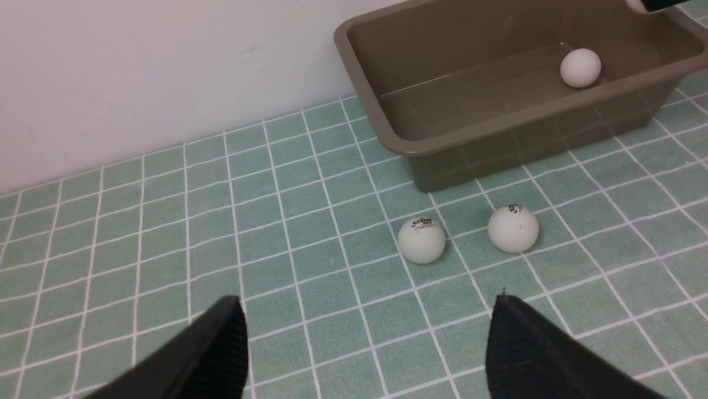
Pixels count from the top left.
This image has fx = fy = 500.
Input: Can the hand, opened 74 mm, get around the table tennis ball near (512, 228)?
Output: yes
